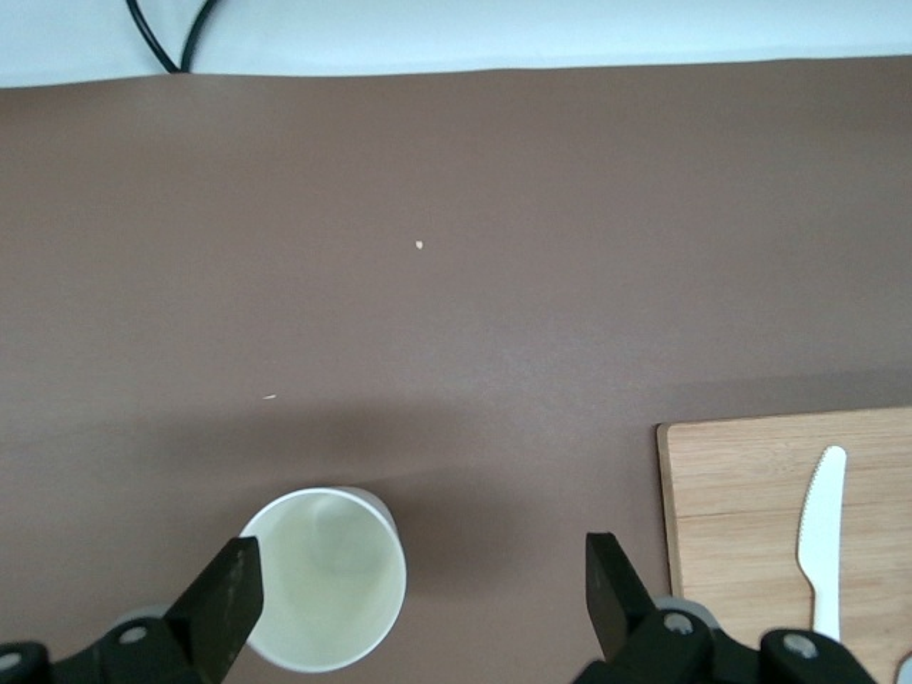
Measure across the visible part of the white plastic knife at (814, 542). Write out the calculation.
Actual size ~ 2.5 cm
Endpoints: (797, 542), (840, 543)
Apparent size = sqrt((840 - 797)**2 + (543 - 542)**2) = 43 px
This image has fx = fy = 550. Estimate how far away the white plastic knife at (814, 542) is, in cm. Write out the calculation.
Distance = focal length * actual size / apparent size = 550 * 2.5 / 43 = 32.0 cm
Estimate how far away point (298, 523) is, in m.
0.31
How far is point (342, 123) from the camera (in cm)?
34.7
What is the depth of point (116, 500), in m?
0.31
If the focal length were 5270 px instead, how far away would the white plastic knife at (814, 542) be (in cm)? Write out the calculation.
Distance = focal length * actual size / apparent size = 5270 * 2.5 / 43 = 306.4 cm
